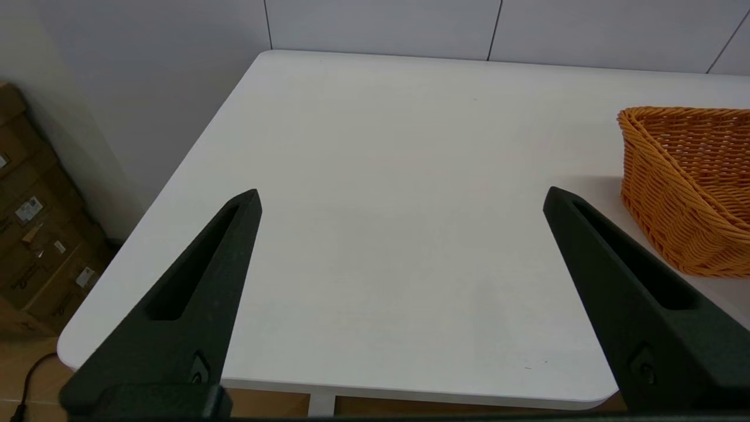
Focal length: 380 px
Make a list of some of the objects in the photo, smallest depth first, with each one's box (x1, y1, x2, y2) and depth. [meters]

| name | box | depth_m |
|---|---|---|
| brown wicker basket | [618, 107, 750, 278] | 0.308 |
| brown cardboard box | [0, 115, 43, 178] | 0.896 |
| brown cardboard box | [0, 145, 57, 210] | 0.938 |
| brown cardboard box | [0, 222, 82, 309] | 0.963 |
| brown cardboard box | [0, 165, 83, 256] | 1.004 |
| brown cardboard box | [25, 243, 105, 333] | 1.062 |

